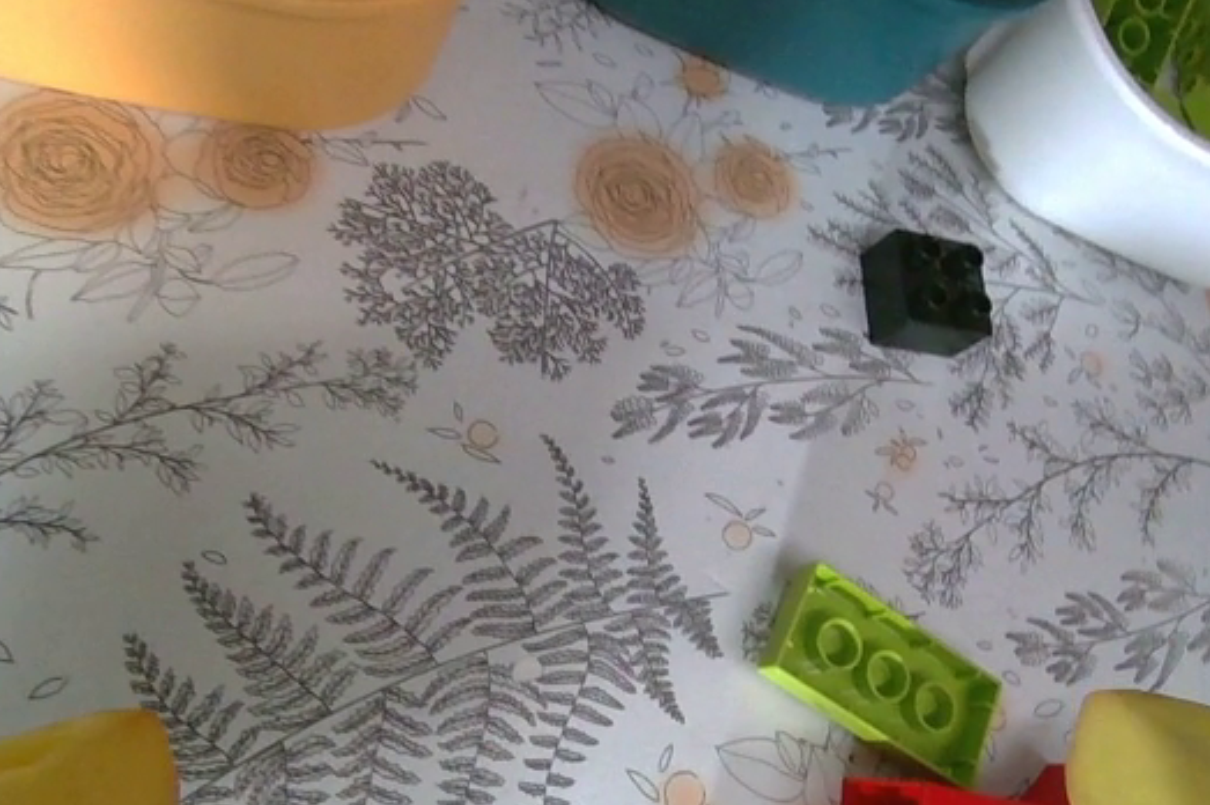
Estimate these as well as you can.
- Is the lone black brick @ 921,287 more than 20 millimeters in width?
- yes
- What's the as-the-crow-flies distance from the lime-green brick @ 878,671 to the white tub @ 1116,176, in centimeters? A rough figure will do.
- roughly 18 centimeters
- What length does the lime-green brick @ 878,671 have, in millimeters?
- roughly 66 millimeters
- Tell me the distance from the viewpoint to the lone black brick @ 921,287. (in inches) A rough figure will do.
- roughly 11 inches
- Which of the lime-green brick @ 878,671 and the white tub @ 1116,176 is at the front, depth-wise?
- the lime-green brick
